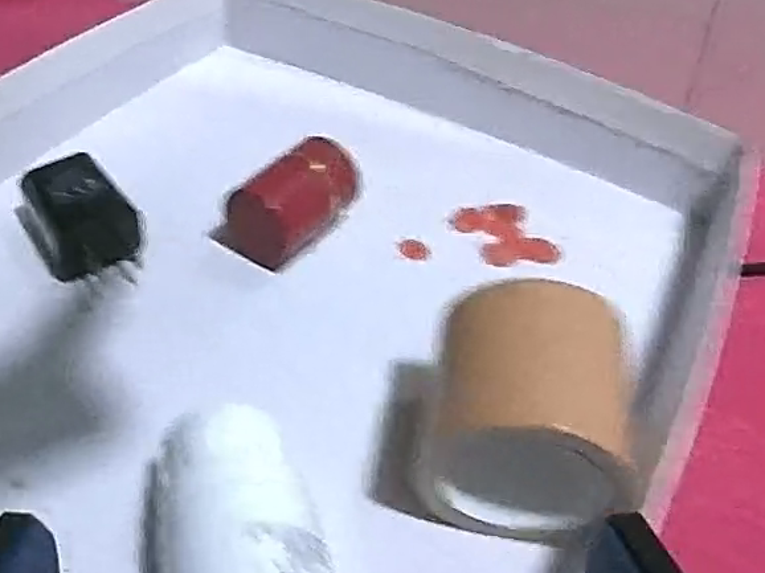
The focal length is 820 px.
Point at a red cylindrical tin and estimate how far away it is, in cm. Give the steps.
Pixel: (291, 200)
Edge pixels: (231, 249), (352, 157)
Apparent span = √((352 − 231)² + (249 − 157)²) = 152 px
Real span ≈ 5.1 cm
Distance from the camera = focal length × real span / apparent span = 820 × 5.1 / 152 = 27.5 cm
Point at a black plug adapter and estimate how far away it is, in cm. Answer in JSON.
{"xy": [81, 215], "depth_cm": 25.2}
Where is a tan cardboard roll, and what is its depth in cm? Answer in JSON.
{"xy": [532, 405], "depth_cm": 17.1}
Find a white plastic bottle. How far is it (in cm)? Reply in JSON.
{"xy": [242, 552], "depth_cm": 15.5}
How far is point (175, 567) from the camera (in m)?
0.16
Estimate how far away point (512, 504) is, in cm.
19.1
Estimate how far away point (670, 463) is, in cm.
17.3
